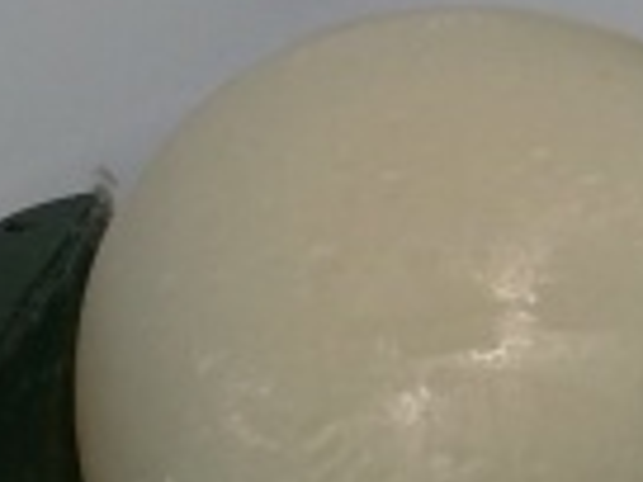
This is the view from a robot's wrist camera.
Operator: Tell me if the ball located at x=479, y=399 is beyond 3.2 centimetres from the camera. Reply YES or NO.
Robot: YES
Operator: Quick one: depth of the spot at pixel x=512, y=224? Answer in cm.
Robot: 7.4
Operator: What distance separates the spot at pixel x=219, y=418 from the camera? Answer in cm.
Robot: 7.3
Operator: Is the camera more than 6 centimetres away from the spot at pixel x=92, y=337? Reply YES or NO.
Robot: YES
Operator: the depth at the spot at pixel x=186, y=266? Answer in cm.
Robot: 7.8
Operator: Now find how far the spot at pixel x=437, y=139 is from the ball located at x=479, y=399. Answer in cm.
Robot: 2.0
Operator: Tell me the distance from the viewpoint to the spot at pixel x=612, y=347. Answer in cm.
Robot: 7.0
